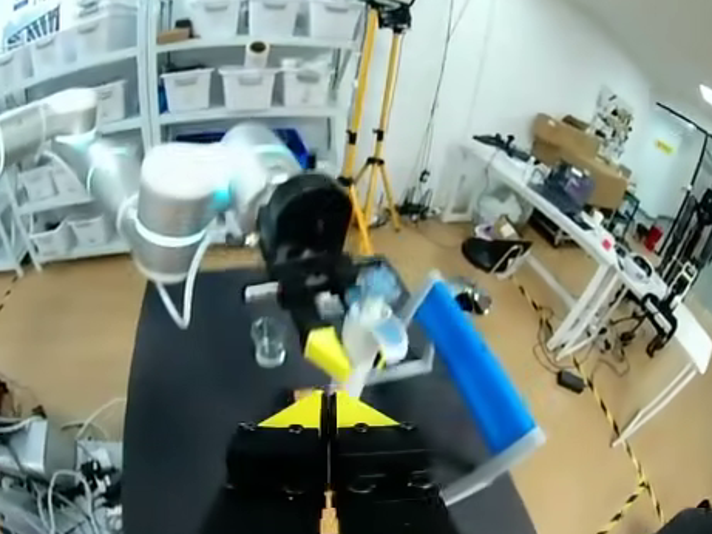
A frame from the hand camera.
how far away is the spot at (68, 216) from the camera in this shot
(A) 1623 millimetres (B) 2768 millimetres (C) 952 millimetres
A
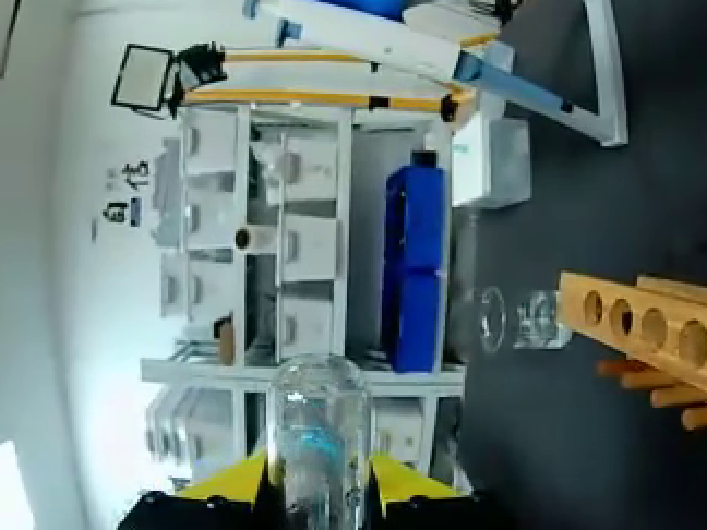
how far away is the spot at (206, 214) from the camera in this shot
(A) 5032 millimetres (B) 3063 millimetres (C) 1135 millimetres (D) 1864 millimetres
D
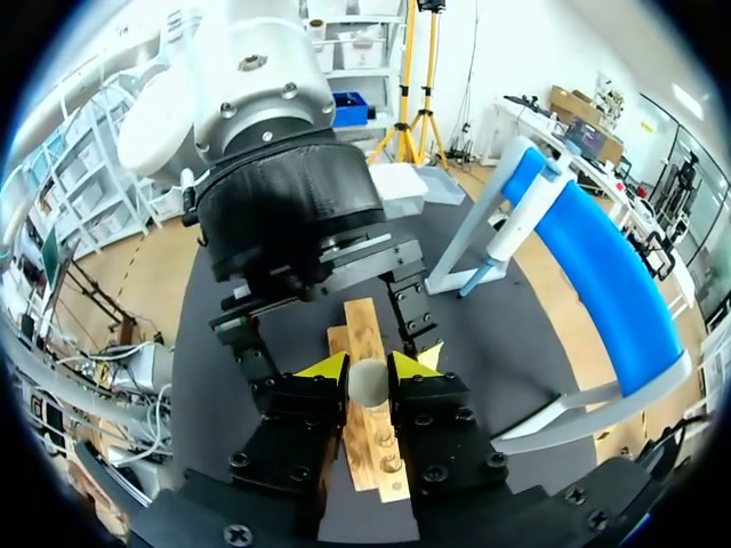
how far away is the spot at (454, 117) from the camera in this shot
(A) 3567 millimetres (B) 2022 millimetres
B
